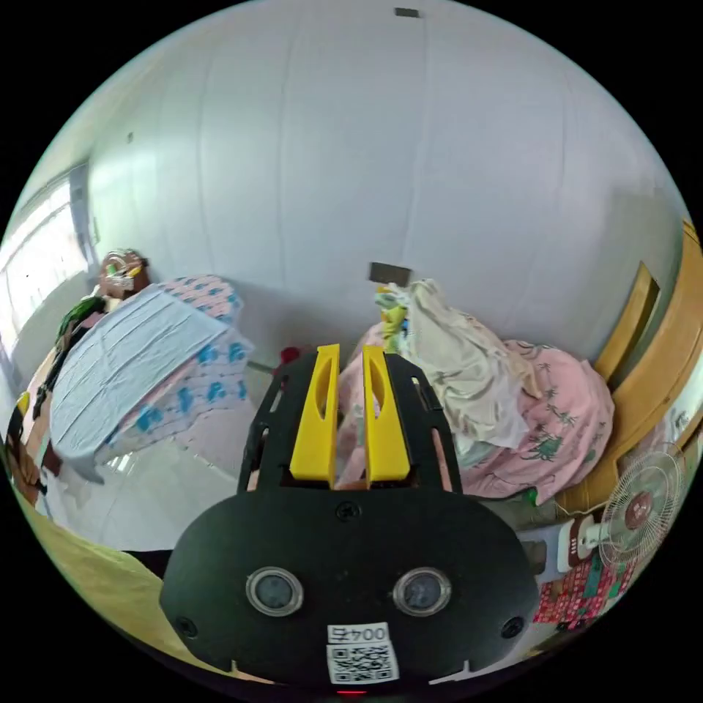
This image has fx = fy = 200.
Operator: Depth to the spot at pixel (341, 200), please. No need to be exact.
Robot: It's about 57 cm away.
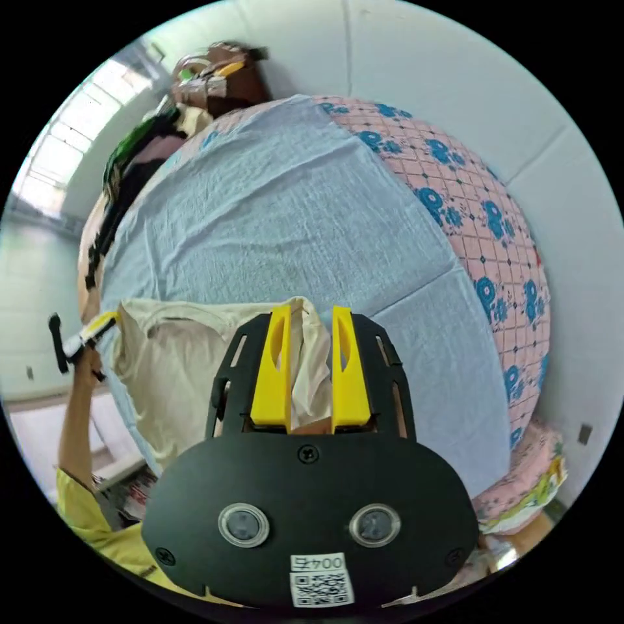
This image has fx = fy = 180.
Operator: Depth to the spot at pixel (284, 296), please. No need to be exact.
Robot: It's about 32 cm away.
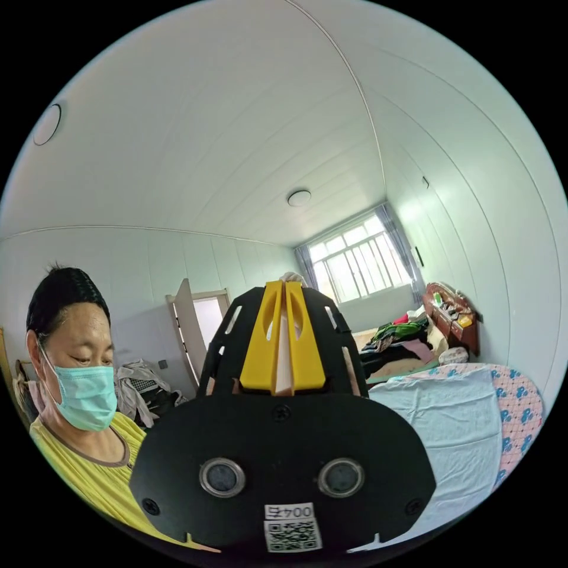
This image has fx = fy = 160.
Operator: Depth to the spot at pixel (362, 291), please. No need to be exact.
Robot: It's about 421 cm away.
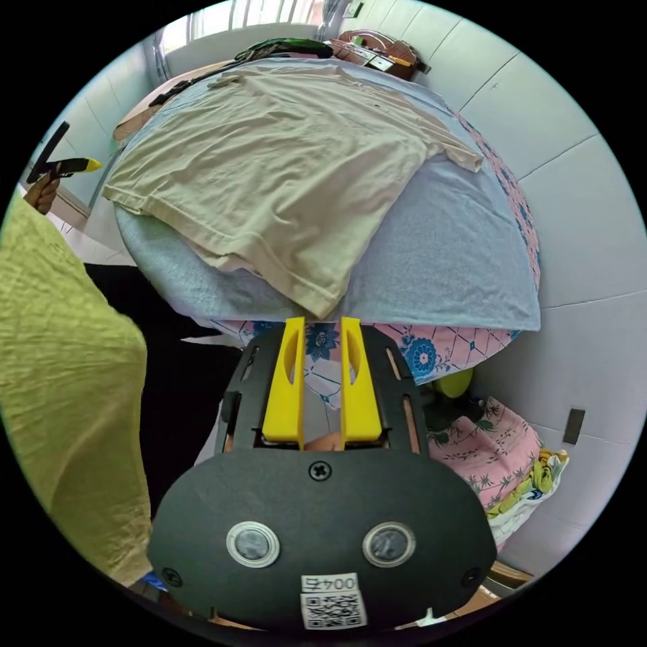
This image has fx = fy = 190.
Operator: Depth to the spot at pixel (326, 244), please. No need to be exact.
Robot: It's about 23 cm away.
